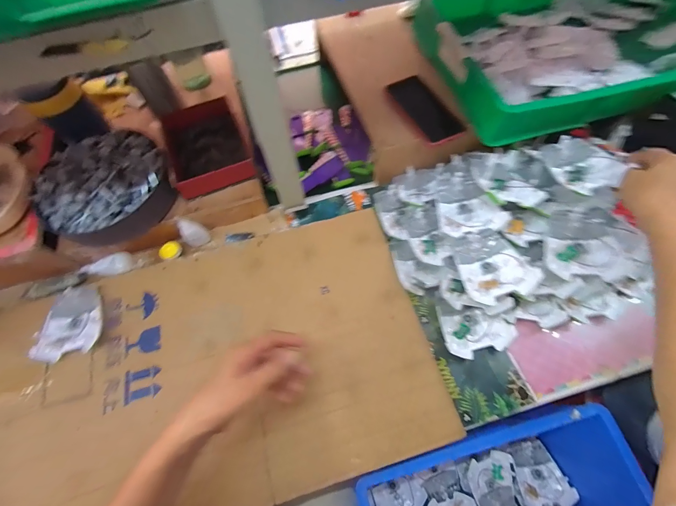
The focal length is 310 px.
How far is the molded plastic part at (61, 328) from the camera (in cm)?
51.4
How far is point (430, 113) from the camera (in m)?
0.57
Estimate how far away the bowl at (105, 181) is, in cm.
52.2
